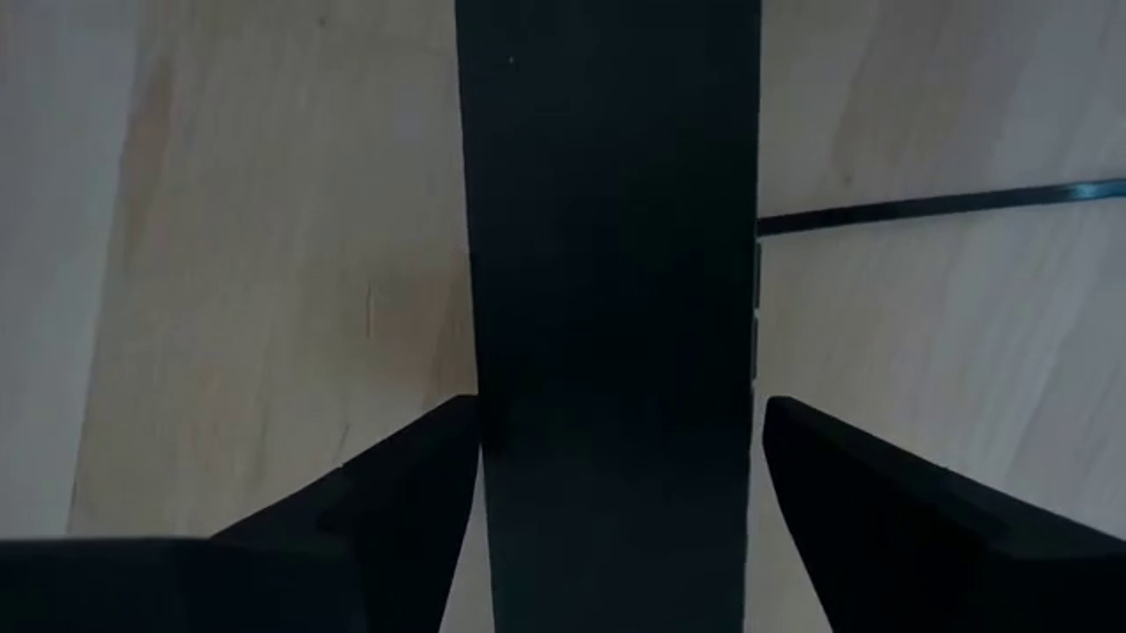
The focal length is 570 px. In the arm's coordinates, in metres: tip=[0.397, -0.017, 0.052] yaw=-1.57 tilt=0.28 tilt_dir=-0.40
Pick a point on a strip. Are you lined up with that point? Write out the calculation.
Strip: at (606, 264)
Where the gripper would land: (625, 416)
Gap right in the image: about -0.005 m
Gap up in the image: about 0.029 m
Image right, in the arm's axes = (cos(yaw), sin(yaw)) = (cos(-1.57), sin(-1.57)) = (0.001, -1.000)
Image up, in the arm's axes = (-sin(yaw), cos(yaw)) = (1.000, 0.001)
Move = gap right * image right + gap up * image up = -0.005 * (0.001, -1.000) + 0.029 * (1.000, 0.001) = (0.029, 0.005) m
Goal = tip + move = (0.397, -0.017) + (0.029, 0.005) = (0.426, -0.012) m
Length of the move = sqrt(0.029^2 + 0.005^2) = 0.029 m
Lined up (within 0.02 m)? 0.029 >= 0.02, so no
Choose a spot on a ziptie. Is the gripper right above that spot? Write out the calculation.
Ziptie: at (931, 201)
Where the gripper would land: (625, 416)
Gap right in the image: about 0.093 m
Gap up in the image: about 0.046 m
Image right, in the arm's axes = (cos(yaw), sin(yaw)) = (cos(-1.57), sin(-1.57)) = (0.001, -1.000)
Image up, in the arm's axes = (-sin(yaw), cos(yaw)) = (1.000, 0.001)
Move = gap right * image right + gap up * image up = 0.093 * (0.001, -1.000) + 0.046 * (1.000, 0.001) = (0.046, -0.093) m
Goal = tip + move = (0.397, -0.017) + (0.046, -0.093) = (0.443, -0.110) m
Length of the move = sqrt(0.046^2 + (-0.093)^2) = 0.104 m
Lined up (within 0.02 m)? 0.104 >= 0.02, so no
